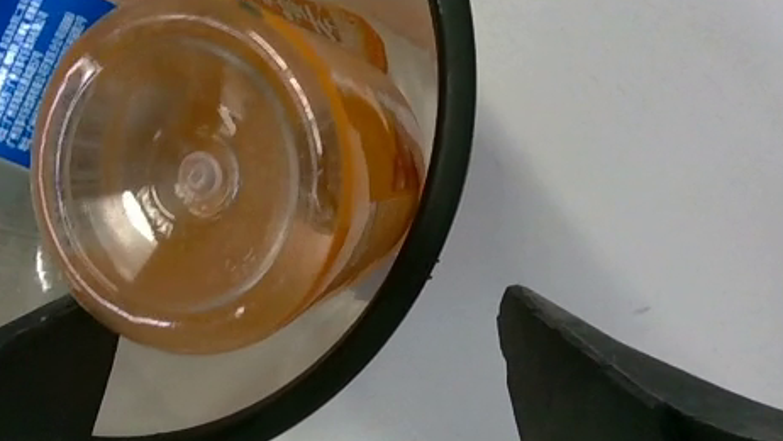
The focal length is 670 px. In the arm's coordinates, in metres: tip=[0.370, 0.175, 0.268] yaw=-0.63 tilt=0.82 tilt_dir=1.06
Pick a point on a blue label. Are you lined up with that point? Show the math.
Blue label: pixel (21, 19)
Going straight down, the gripper lands at: (305, 299)
Offset right in the picture ≈ -0.059 m
Offset up in the picture ≈ 0.061 m
Picture right, in the arm's axes = (cos(yaw), sin(yaw)) = (cos(-0.63), sin(-0.63)) = (0.808, -0.589)
Picture up, in the arm's axes = (-sin(yaw), cos(yaw)) = (0.589, 0.808)
Move = offset right × picture right + offset up × picture up = -0.059 × (0.808, -0.589) + 0.061 × (0.589, 0.808) = (-0.012, 0.084) m
Goal = tip + move = (0.370, 0.175) + (-0.012, 0.084) = (0.358, 0.259) m
Distance to move = √((-0.012)² + 0.084²) = 0.085 m
Lined up (within 0.02 m)? 0.085 ≥ 0.02, so no
